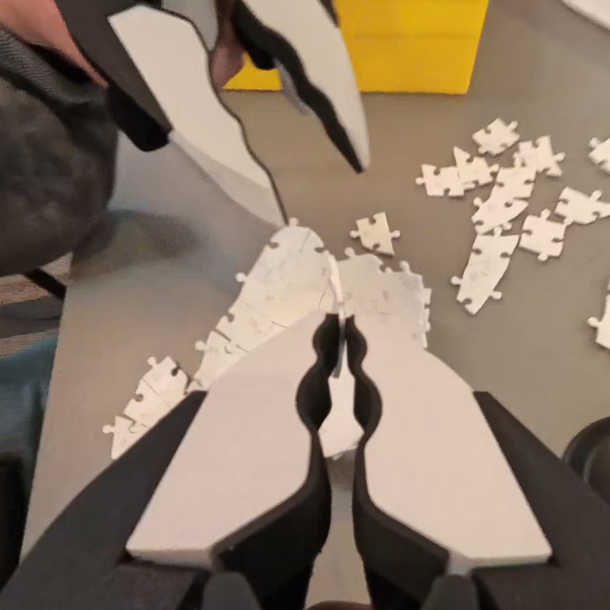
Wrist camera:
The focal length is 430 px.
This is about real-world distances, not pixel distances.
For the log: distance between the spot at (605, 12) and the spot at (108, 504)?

524 mm

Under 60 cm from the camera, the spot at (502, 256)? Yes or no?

Yes

